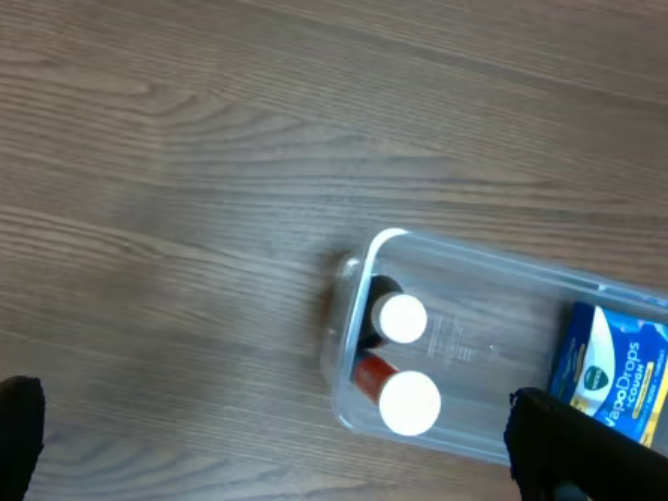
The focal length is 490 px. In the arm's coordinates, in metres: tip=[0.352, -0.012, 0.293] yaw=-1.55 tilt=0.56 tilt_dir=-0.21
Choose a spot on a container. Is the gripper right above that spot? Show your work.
Container: pixel (496, 299)
Spot straight below the gripper: (220, 307)
Error right in the image: about 0.239 m
Error up in the image: about 0.006 m
Image right, in the arm's axes = (cos(yaw), sin(yaw)) = (cos(-1.55), sin(-1.55)) = (0.021, -1.000)
Image up, in the arm's axes = (-sin(yaw), cos(yaw)) = (1.000, 0.021)
Move = error right * image right + error up * image up = 0.239 * (0.021, -1.000) + 0.006 * (1.000, 0.021) = (0.011, -0.239) m
Goal = tip + move = (0.352, -0.012) + (0.011, -0.239) = (0.363, -0.251) m
Distance to move = sqrt(0.011^2 + (-0.239)^2) = 0.239 m
Lined up (within 0.02 m)? 0.239 >= 0.02, so no
